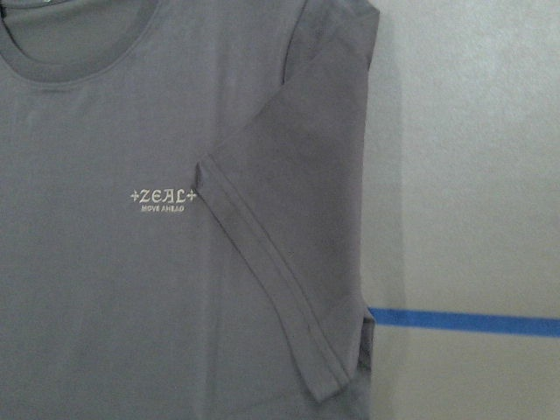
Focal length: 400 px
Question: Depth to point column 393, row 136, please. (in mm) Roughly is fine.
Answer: 253 mm.

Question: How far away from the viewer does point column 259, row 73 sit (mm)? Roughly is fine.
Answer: 286 mm.

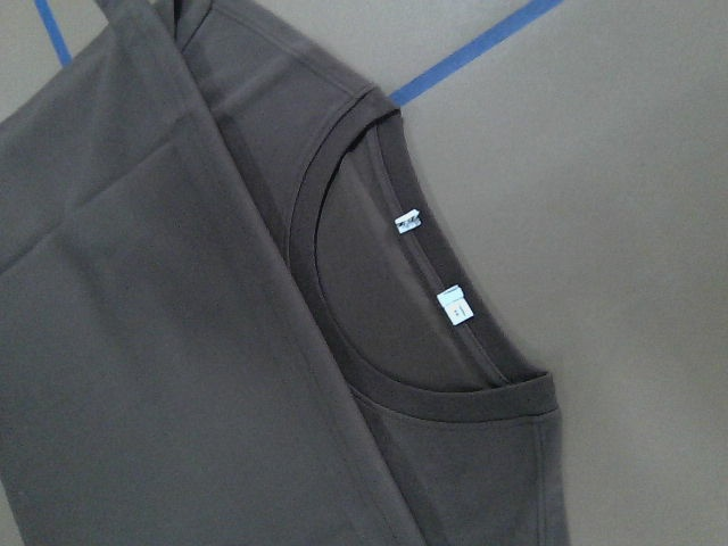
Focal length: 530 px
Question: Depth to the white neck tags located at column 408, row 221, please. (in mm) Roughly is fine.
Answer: 297 mm.

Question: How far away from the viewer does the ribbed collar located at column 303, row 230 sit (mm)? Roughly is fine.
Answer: 317 mm.

